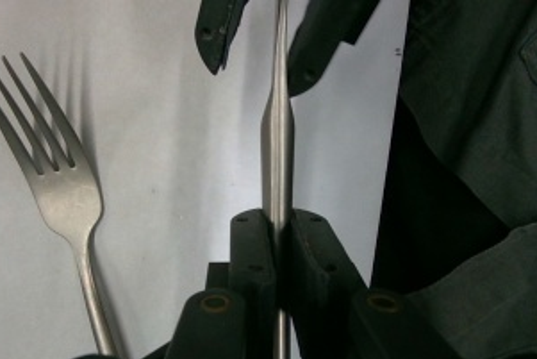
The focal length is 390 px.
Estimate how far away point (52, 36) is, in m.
0.140
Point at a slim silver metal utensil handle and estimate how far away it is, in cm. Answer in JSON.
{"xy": [277, 129], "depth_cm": 9.6}
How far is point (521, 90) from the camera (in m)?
0.198
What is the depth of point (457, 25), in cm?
20.5
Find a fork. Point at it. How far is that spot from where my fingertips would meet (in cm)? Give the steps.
Where the fingertips would meet: pixel (277, 240), depth ≈ 11.4 cm
Fork: pixel (59, 174), depth ≈ 14.4 cm
Forward = object depth - fingertip depth = 14.4 - 11.4 = 3.0 cm
Right of the fingertips ≈ -7.8 cm
Down from the fingertips ≈ -2.3 cm
Straight-line distance = √(forward² + right² + down²) = √(3.0² + (-7.8)² + (-2.3)²) = 8.7 cm
